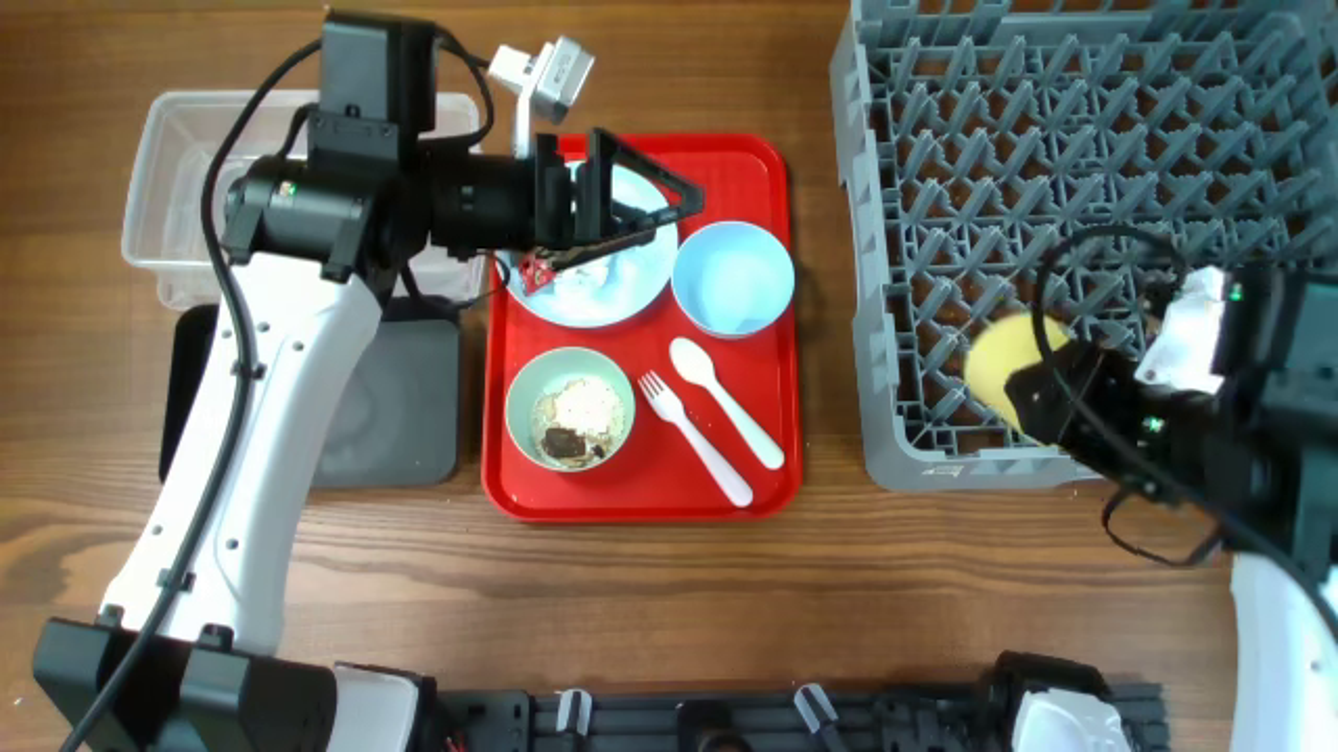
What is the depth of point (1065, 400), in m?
0.584
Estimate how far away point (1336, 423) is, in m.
0.450
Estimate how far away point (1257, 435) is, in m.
0.436
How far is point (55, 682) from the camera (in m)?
0.385
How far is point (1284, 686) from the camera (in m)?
0.401
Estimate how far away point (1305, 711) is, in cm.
39.3
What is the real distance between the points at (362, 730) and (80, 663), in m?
0.244
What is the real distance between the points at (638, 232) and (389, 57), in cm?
15.9
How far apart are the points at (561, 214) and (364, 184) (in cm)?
11.6
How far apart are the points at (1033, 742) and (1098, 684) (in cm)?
7.7
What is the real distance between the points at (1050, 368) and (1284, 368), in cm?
17.4
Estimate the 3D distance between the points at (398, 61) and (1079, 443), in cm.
44.3
